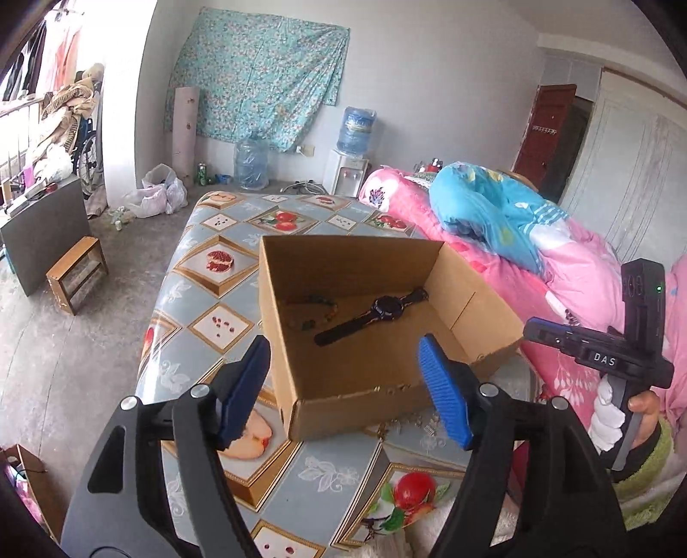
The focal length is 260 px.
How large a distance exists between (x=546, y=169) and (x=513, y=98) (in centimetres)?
91.4

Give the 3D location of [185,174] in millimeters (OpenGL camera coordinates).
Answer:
(-1217, 748, -1636)

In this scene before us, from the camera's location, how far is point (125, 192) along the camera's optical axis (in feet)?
4.004

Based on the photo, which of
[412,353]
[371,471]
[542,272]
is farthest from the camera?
[542,272]

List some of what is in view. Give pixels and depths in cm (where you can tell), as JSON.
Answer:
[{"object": "black wristwatch", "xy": [378, 310], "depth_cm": 40.5}, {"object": "beaded bracelet", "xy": [316, 310]}, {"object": "wooden stool", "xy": [77, 272]}, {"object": "fruit-patterned cloth", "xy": [215, 326], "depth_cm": 31.9}, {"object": "open cardboard box", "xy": [369, 382], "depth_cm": 31.1}]

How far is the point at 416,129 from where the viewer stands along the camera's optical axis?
211.4 cm

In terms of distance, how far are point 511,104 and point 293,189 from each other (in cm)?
259.7

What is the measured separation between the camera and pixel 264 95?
163.7 centimetres

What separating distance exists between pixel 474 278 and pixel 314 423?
0.306 meters

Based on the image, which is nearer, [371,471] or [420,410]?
[371,471]

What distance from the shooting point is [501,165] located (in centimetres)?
255.7

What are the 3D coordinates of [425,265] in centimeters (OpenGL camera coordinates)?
(14.1, 1.5, -44.9)

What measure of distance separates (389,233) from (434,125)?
2092 mm

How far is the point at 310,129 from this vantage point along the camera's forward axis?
193.6 cm

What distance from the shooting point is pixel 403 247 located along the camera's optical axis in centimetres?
40.9

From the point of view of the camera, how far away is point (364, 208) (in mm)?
771

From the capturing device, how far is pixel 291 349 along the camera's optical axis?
12.72 inches

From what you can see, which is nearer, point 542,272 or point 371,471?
point 371,471
